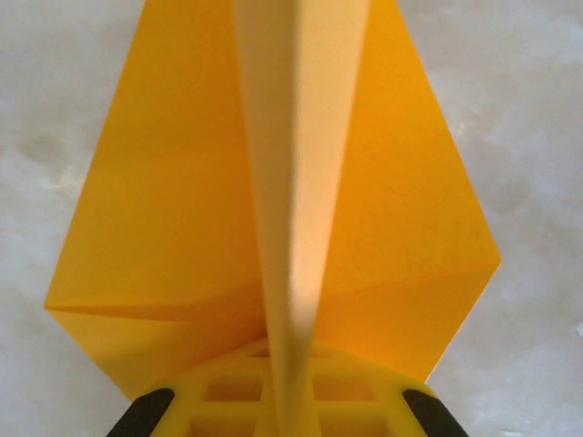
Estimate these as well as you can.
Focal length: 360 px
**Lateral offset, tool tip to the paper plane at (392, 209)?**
2.0 centimetres to the right, roughly.

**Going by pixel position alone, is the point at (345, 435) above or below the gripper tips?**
The point at (345, 435) appears below the gripper tips in the picture.

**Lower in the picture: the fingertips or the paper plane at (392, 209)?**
The fingertips are lower in the picture.

